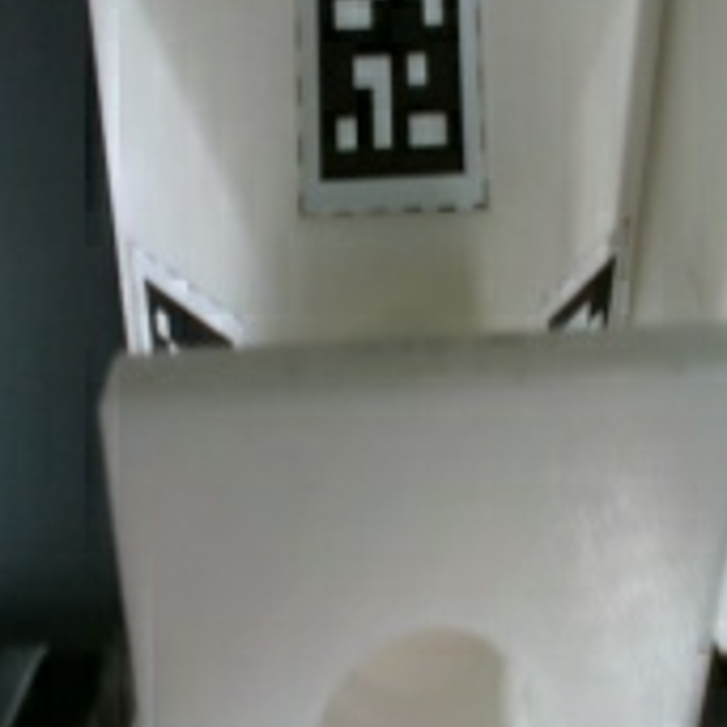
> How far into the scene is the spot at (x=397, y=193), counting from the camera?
95 mm
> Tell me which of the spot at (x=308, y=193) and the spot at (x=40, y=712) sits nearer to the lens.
the spot at (x=40, y=712)
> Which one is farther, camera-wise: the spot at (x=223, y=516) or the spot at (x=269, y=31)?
the spot at (x=269, y=31)
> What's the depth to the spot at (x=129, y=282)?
103 mm
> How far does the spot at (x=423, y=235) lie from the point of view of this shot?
96 mm
